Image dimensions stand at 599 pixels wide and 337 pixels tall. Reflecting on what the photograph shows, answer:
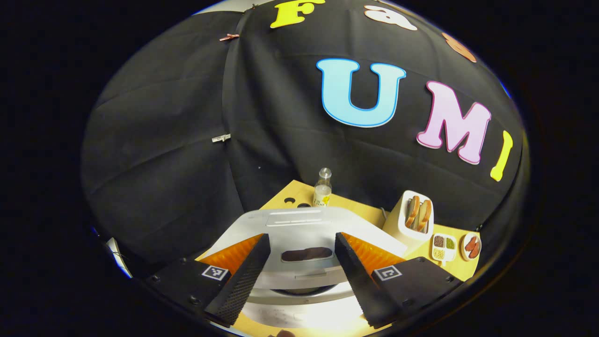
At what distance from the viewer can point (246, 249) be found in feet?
0.371

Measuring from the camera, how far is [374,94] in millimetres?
422

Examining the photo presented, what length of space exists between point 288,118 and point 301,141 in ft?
0.409

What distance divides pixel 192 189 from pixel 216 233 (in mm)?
428

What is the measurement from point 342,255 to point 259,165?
0.756 metres

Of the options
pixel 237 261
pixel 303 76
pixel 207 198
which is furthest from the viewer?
pixel 207 198

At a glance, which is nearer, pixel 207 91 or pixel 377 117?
pixel 377 117

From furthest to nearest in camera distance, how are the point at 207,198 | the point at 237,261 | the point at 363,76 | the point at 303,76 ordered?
the point at 207,198 → the point at 303,76 → the point at 363,76 → the point at 237,261

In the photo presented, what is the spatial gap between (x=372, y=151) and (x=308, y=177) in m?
0.322

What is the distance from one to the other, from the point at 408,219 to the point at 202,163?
2.941 feet

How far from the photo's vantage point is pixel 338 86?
464 millimetres

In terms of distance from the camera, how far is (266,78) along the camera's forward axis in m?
0.533

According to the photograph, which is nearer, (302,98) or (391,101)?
(391,101)

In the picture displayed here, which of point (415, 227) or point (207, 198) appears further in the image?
point (207, 198)

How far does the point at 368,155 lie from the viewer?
0.541m

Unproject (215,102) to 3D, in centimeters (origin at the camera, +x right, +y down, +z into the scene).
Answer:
(-43.4, -39.4, 59.5)

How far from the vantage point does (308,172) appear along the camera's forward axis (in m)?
0.692

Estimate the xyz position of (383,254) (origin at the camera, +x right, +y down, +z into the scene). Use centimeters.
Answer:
(7.0, 8.1, 9.3)

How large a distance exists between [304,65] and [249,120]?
1.320ft

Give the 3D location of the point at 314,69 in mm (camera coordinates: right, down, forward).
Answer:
(56, -451, 460)

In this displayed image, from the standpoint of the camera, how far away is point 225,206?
862 millimetres

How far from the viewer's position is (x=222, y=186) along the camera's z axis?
80.8 cm

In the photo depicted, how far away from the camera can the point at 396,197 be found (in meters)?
0.552
